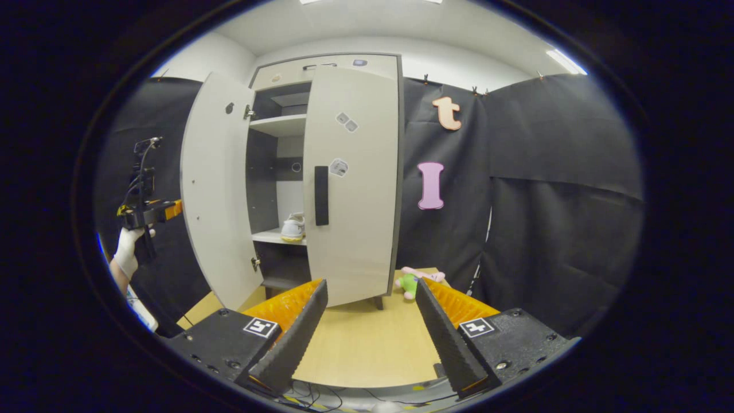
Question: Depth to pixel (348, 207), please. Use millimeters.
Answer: 488mm

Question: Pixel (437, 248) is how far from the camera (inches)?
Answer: 44.5in

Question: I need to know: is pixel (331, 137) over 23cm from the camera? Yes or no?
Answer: yes

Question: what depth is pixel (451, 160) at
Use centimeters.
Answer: 100.6cm

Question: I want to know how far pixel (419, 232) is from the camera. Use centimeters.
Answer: 110.9cm

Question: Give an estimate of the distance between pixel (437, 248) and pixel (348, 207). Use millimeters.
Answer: 871mm

